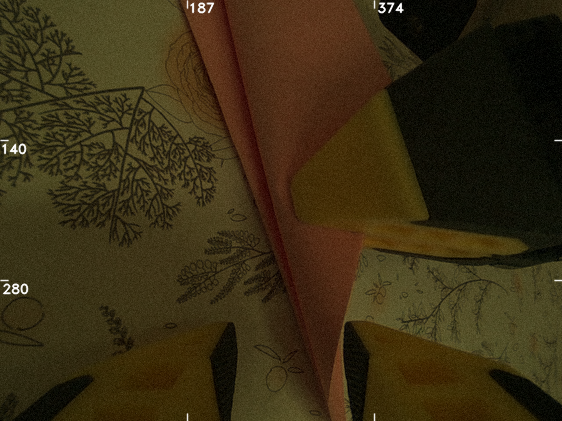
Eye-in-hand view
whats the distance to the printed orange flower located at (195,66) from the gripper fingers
Around 3.7 inches.
